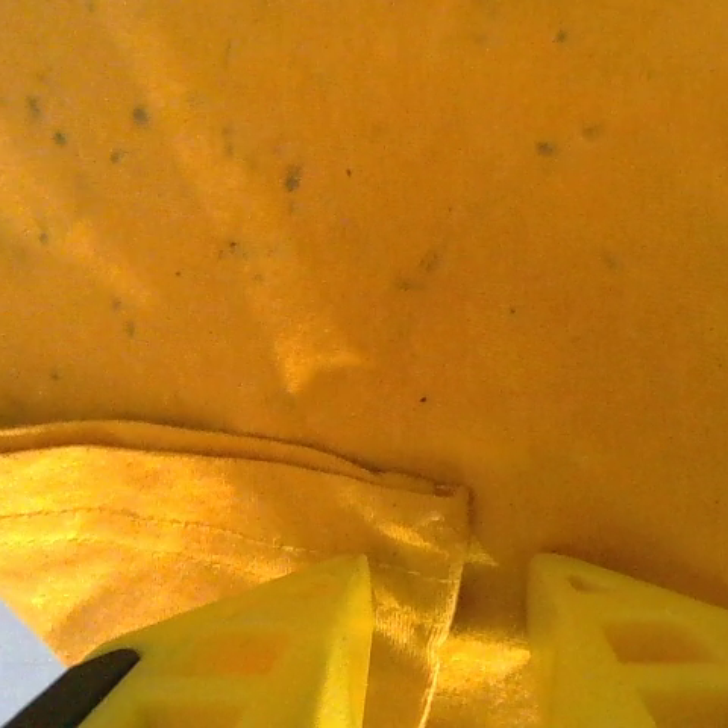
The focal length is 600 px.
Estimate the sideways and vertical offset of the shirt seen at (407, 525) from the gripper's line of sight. left 0.3 in, then up 0.3 in
